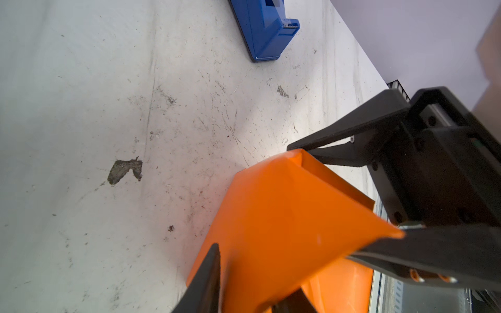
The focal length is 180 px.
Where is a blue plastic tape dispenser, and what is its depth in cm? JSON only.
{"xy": [266, 29], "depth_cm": 24.9}
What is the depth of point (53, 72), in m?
0.163
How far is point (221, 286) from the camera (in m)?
0.090
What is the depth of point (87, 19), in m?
0.184
